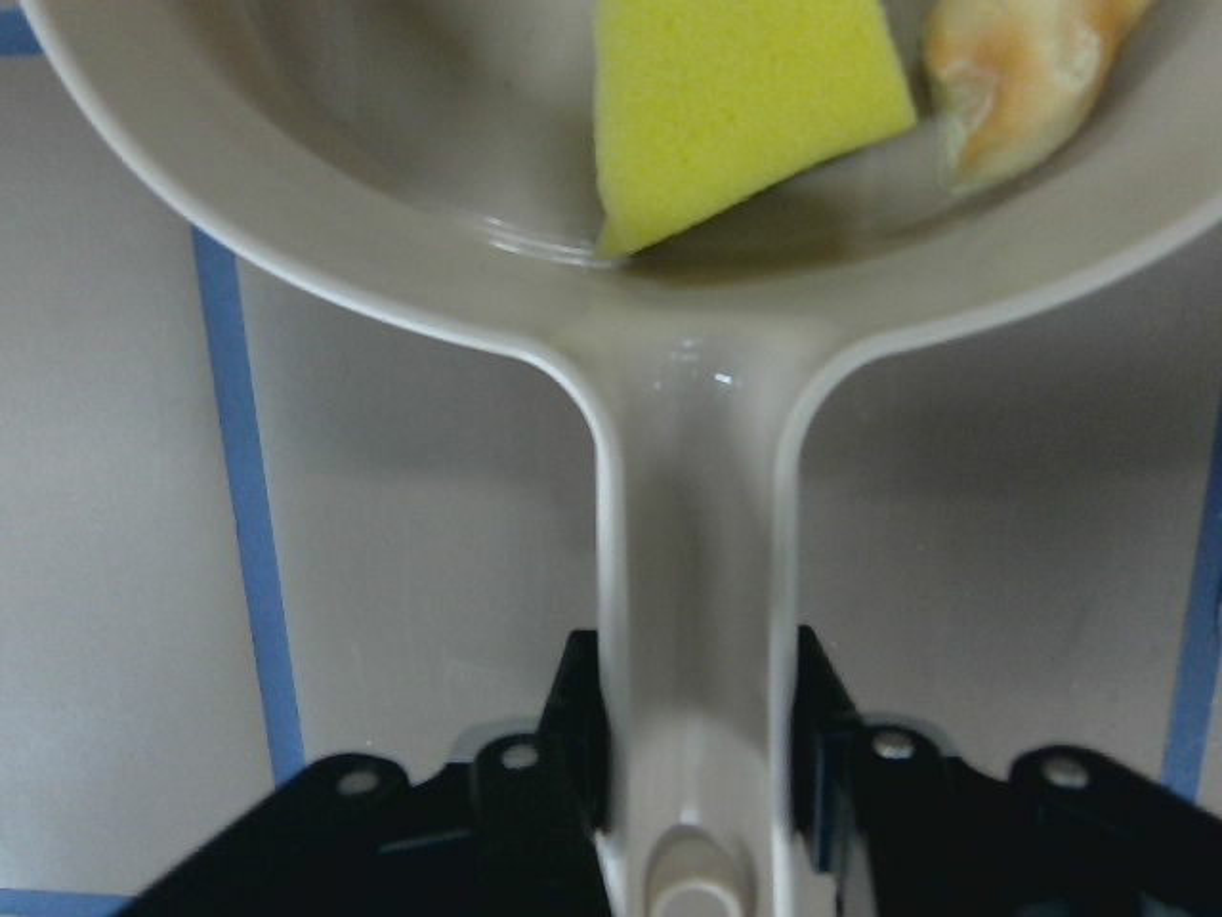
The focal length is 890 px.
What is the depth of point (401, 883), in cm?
10.0
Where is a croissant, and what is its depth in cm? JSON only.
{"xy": [1016, 67], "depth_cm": 16.8}
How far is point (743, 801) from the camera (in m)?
0.14
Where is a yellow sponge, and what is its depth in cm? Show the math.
Location: (722, 96)
Edges: (596, 127), (907, 127)
Apparent span = 907 - 596 = 311 px
Actual span ≈ 5.9 cm
Distance = focal length · actual span / apparent span = 890 · 5.9 / 311 = 16.9 cm
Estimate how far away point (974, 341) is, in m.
0.20
